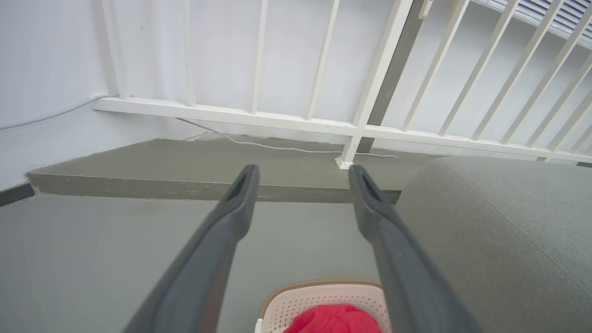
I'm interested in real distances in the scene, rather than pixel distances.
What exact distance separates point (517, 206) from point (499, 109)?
0.66 m

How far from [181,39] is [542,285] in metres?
1.10

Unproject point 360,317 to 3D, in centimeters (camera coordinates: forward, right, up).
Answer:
(44.8, 13.2, -32.3)

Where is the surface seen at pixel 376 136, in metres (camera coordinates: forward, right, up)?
(0.879, 0.316, 0.086)

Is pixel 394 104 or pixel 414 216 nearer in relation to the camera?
pixel 414 216

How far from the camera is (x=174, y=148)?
2.712 feet

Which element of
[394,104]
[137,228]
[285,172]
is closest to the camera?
[137,228]

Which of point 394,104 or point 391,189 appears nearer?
point 391,189

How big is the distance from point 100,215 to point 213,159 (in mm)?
362

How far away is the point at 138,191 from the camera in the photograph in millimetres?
681

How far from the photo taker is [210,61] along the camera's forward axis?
2.840 ft

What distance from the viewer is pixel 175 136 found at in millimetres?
894

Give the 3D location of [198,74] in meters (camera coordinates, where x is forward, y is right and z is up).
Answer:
(0.874, -0.379, 0.327)

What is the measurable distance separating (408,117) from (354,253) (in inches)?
21.77

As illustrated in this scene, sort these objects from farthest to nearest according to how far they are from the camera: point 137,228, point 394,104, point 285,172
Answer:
point 394,104
point 285,172
point 137,228

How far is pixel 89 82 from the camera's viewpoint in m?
0.61

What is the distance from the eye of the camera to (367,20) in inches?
34.94

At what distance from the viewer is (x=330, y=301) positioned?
1.545 ft

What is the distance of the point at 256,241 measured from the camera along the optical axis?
0.65m

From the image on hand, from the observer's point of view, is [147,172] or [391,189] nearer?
[147,172]

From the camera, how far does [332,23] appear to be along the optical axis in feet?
2.08

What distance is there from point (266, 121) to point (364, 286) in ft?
1.81

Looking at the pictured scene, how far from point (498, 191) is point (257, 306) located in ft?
1.96
